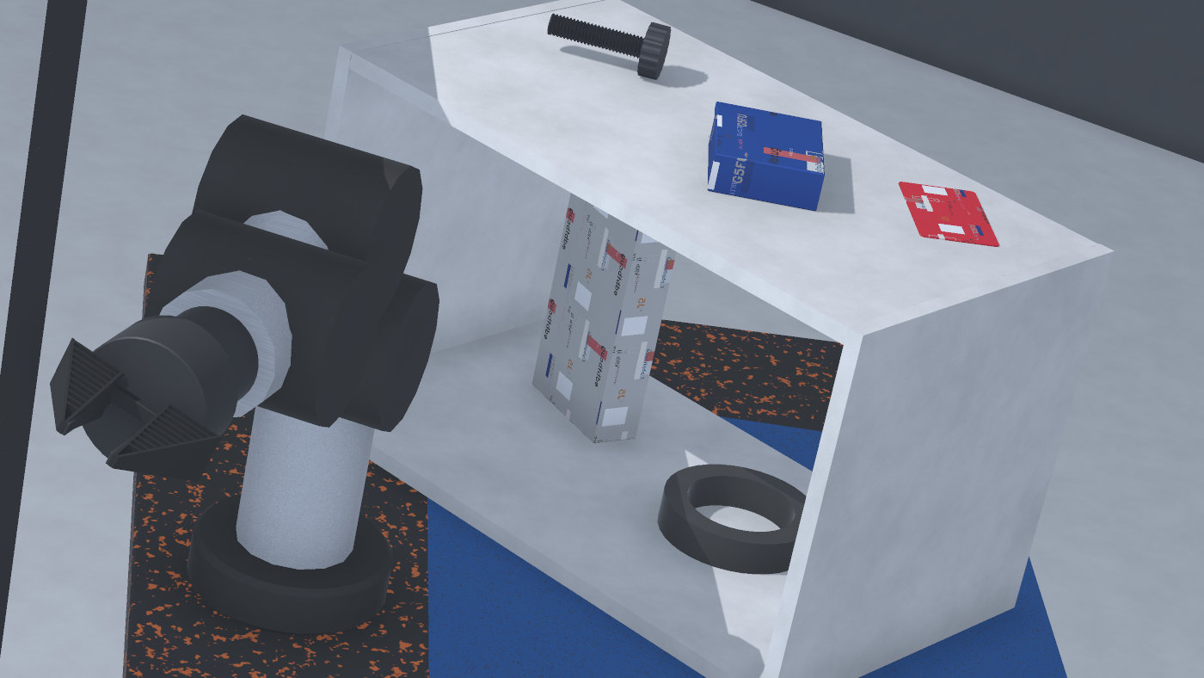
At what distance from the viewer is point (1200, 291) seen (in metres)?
5.215

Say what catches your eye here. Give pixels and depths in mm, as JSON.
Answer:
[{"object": "bolt", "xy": [618, 41], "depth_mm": 2410}]

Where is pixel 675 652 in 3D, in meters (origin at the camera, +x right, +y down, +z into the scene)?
(0.048, 0.205, 2.267)

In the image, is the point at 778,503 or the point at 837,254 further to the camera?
the point at 778,503

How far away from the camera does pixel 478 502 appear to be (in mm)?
2379

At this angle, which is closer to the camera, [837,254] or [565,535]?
[837,254]

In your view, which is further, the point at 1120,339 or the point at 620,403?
the point at 1120,339

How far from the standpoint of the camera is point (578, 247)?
2.484 metres

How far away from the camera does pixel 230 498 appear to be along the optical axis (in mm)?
2274

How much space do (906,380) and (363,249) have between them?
377 millimetres

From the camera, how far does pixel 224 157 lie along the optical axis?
2020 millimetres

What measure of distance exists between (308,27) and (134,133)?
56.9 cm

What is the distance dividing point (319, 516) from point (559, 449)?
1.032ft

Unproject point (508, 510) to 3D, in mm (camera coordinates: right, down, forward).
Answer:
(-64, 118, 2377)

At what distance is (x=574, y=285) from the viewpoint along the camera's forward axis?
2492 millimetres

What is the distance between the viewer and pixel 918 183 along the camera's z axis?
2337 mm

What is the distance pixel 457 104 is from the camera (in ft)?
7.574

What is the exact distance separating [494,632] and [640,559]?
143 mm
